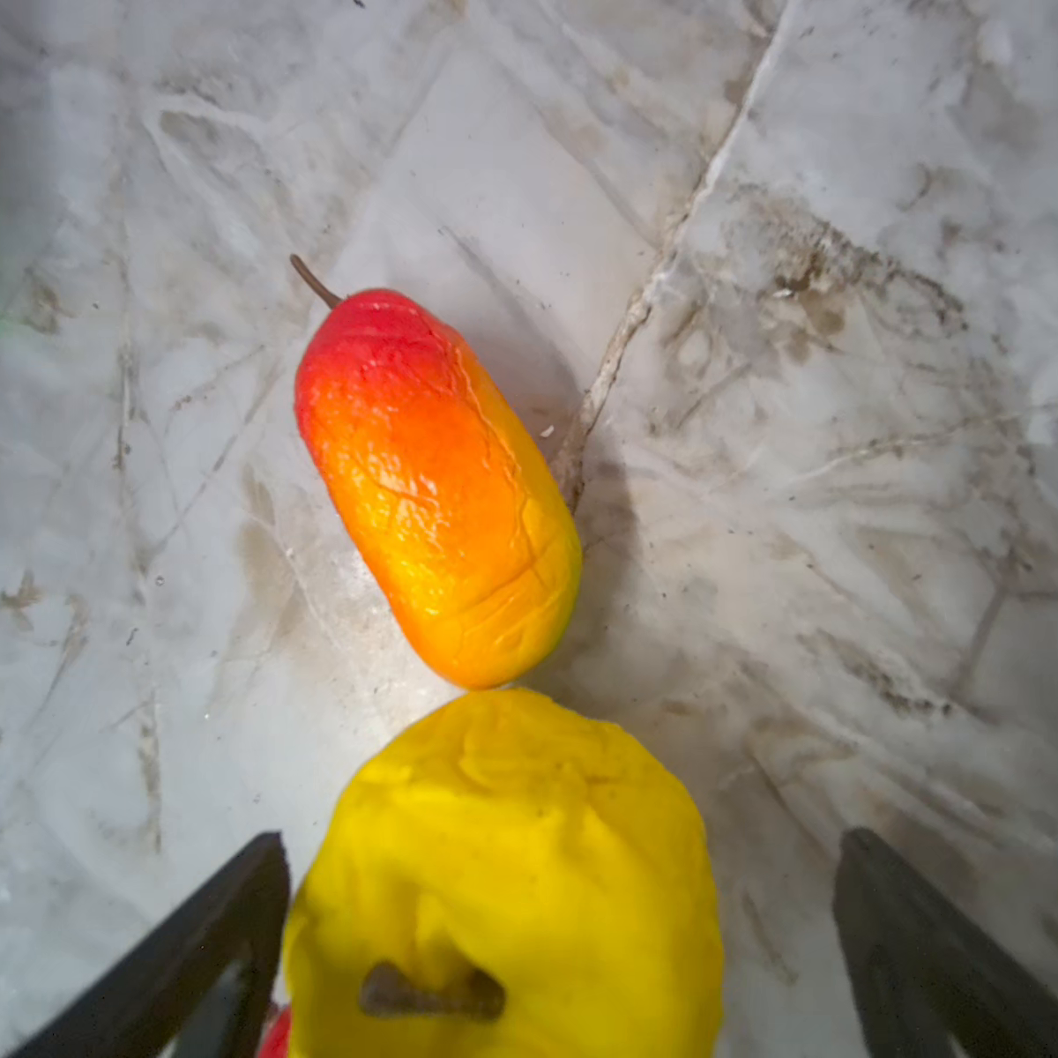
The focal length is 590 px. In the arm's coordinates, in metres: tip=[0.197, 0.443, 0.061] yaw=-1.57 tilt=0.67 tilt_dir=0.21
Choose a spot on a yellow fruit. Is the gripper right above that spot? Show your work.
Yellow fruit: pixel (510, 871)
Spot straight below the gripper: (559, 860)
Error right in the picture ≈ -0.003 m
Error up in the picture ≈ 0.006 m
Picture right, in the arm's axes = (cos(yaw), sin(yaw)) = (cos(-1.57), sin(-1.57)) = (0.001, -1.000)
Picture up, in the arm's axes = (-sin(yaw), cos(yaw)) = (1.000, 0.001)
Move = error right * picture right + error up * picture up = -0.003 * (0.001, -1.000) + 0.006 * (1.000, 0.001) = (0.006, 0.003) m
New position = tip + move = (0.197, 0.443) + (0.006, 0.003) = (0.203, 0.446) m
Distance to move = sqrt(0.006^2 + 0.003^2) = 0.007 m
Lined up (within 0.02 m)? 0.007 < 0.02, so yes
